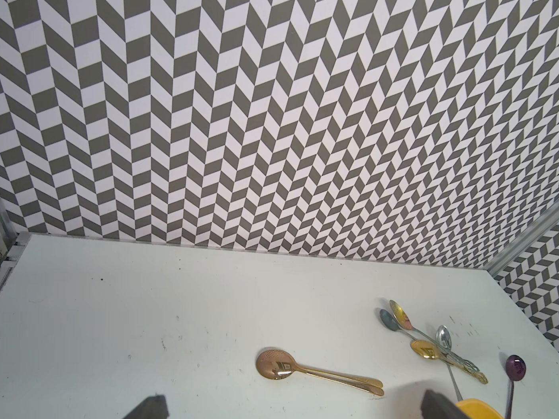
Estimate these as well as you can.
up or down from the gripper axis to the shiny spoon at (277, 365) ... down
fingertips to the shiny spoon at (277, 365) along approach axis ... 21.8 centimeters
